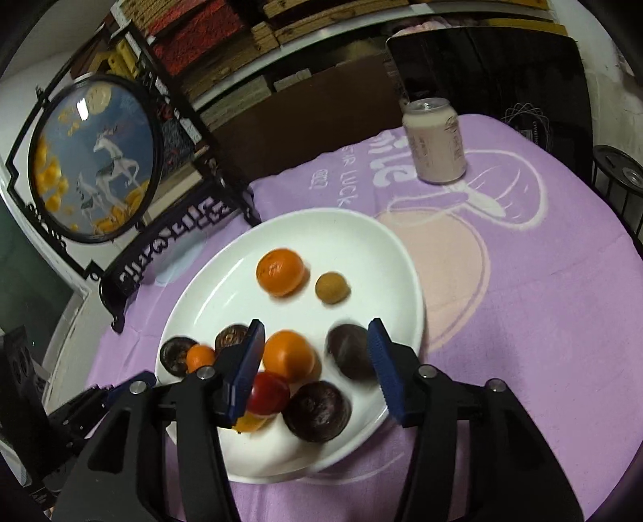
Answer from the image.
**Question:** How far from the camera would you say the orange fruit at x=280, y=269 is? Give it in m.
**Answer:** 0.211 m

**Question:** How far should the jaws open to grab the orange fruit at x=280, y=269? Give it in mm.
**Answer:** 44 mm

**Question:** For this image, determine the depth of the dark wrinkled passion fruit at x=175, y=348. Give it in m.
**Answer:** 0.193 m

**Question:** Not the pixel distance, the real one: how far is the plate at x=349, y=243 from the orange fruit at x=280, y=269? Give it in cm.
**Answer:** 6.6 cm

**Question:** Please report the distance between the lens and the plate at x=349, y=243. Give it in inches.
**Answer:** 8.8 in

